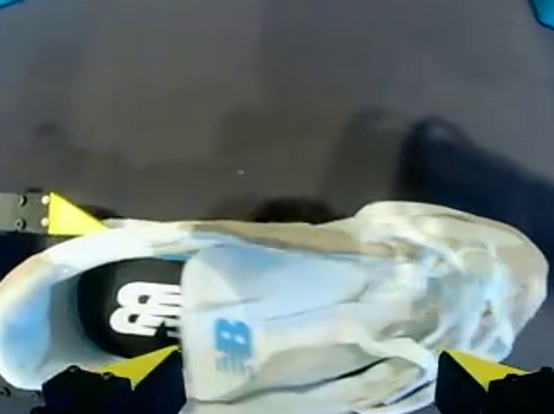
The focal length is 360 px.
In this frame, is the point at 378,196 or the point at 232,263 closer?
the point at 232,263

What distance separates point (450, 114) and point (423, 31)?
0.244 ft

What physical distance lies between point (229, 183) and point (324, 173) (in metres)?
0.060

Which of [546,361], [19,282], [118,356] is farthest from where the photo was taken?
[546,361]

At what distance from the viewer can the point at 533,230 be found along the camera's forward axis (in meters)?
0.225

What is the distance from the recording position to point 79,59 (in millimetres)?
224

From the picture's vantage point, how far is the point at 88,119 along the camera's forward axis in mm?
220

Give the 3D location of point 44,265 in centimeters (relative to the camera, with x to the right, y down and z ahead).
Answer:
(-9.1, 2.1, 11.5)

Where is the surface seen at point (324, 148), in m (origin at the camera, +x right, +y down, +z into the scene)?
(0.030, -0.038, 0.224)

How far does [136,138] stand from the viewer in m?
0.219

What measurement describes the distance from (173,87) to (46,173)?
4.35 inches

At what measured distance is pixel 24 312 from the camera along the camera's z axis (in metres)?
0.107

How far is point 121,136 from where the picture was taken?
0.219m

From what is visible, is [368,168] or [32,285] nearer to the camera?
[32,285]

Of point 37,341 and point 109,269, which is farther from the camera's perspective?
point 109,269

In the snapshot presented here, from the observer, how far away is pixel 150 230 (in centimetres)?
12.5

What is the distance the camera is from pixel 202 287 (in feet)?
0.384

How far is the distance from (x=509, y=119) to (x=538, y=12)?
5.99 inches

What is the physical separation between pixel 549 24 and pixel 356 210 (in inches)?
11.68

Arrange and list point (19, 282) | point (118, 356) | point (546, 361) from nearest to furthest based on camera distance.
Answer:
point (19, 282) < point (118, 356) < point (546, 361)

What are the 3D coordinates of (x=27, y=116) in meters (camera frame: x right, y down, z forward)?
(-0.195, -0.072, 0.218)

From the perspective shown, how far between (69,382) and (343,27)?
0.858 ft

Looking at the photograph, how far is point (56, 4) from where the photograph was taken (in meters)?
0.230
